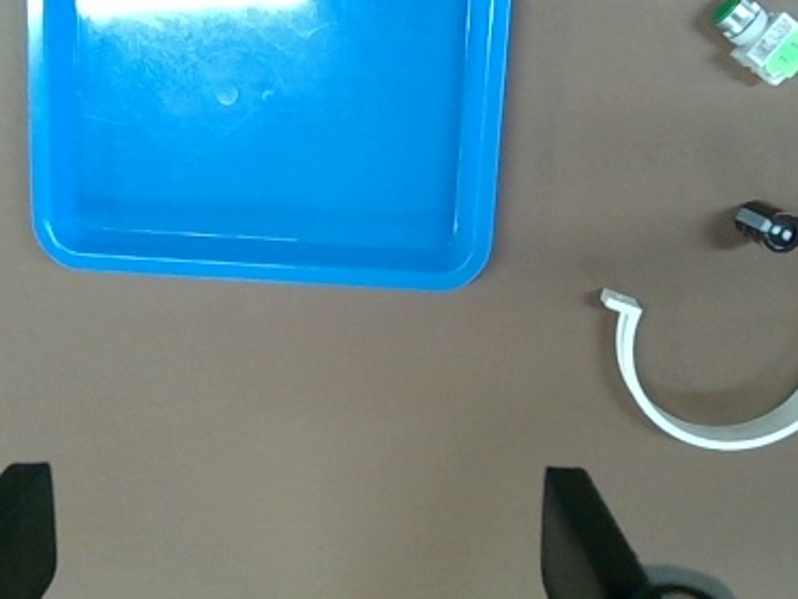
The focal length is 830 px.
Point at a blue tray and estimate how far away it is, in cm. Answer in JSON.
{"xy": [269, 78], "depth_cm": 60.5}
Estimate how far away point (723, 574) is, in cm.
66.1
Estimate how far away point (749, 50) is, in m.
0.559
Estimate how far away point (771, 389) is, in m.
0.631
